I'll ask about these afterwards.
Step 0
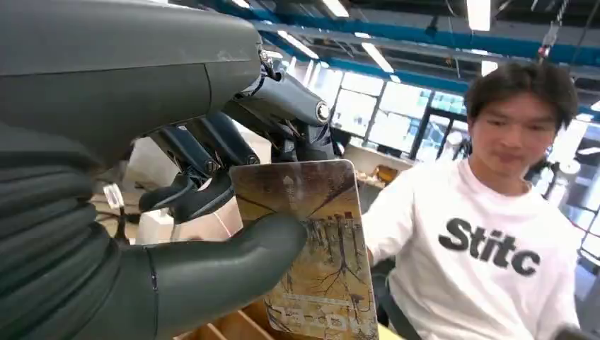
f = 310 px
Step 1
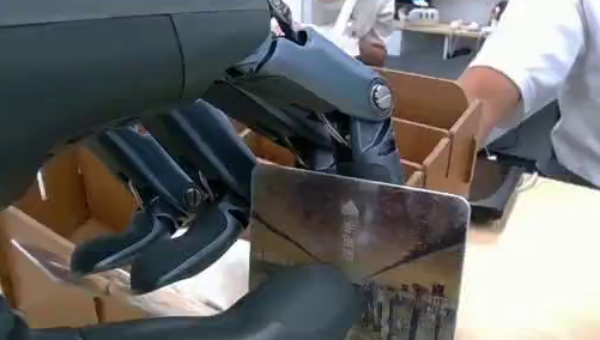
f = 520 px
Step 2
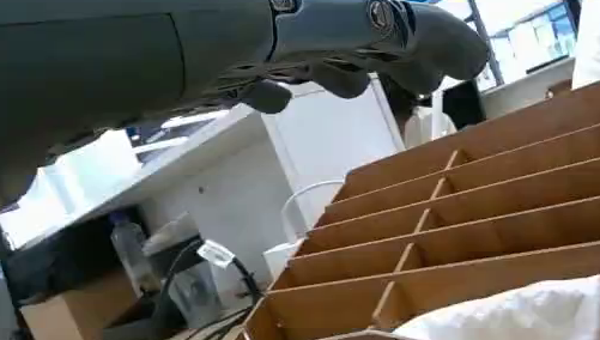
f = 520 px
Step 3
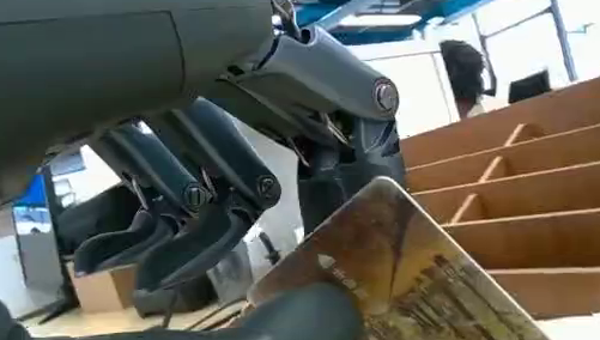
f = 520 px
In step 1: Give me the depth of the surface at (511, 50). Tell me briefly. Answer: Roughly 67.9 cm.
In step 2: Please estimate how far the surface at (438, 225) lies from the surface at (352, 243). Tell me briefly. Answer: About 5.4 cm, straight-line.
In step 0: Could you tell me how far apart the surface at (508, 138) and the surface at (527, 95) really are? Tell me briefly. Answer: I get 8.6 cm.
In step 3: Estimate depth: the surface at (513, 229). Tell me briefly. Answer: 16.7 cm.
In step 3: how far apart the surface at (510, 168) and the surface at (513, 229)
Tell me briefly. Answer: Estimated: 5.4 cm.
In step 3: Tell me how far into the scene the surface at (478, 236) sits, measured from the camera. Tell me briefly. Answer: Its depth is about 17.7 cm.
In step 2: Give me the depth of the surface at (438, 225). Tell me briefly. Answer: 24.8 cm.
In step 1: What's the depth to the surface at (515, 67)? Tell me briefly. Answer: About 66.5 cm from the camera.
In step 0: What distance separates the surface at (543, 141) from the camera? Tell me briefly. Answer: The surface at (543, 141) sits about 60.7 cm away.
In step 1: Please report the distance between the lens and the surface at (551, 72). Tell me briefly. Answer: The camera is 67.4 cm from the surface at (551, 72).
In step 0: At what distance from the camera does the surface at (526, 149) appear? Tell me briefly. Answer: Close to 61.5 cm.
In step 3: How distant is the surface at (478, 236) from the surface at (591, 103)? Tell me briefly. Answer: 8.0 cm or so.
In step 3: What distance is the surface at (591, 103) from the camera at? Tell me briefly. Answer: Looks like 20.5 cm.
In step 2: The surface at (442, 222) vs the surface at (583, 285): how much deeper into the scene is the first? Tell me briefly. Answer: Around 9.4 cm deeper.
